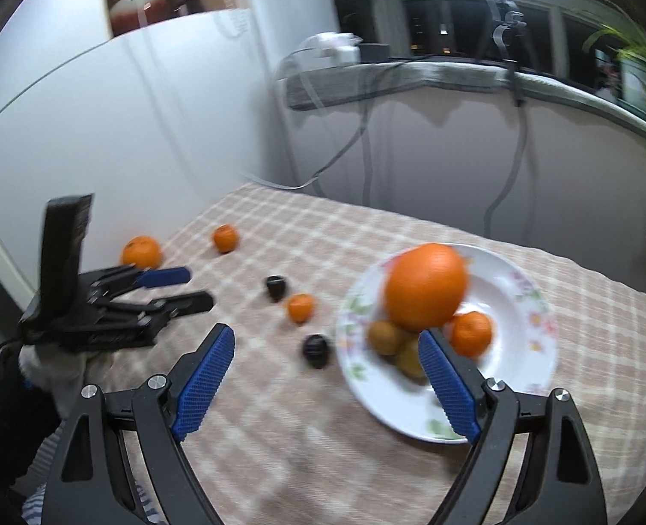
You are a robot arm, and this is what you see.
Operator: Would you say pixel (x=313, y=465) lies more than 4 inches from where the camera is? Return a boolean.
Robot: True
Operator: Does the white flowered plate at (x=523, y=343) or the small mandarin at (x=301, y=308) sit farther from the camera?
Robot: small mandarin
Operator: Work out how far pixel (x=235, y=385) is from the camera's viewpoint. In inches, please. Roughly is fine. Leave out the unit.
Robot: 8
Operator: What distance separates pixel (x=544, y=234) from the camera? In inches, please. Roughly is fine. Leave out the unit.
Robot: 13
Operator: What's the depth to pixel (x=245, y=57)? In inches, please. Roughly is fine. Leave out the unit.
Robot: 16
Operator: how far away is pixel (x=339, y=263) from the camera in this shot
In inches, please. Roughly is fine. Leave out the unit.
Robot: 12
